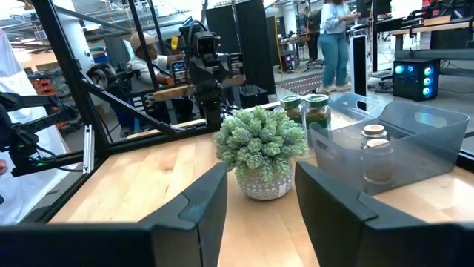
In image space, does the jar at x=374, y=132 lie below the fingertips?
no

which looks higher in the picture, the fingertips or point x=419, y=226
the fingertips

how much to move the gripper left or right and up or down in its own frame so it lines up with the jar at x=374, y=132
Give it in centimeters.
right by 22.1 centimeters; down by 8.2 centimeters

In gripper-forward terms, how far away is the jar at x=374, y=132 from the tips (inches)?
11.3 inches

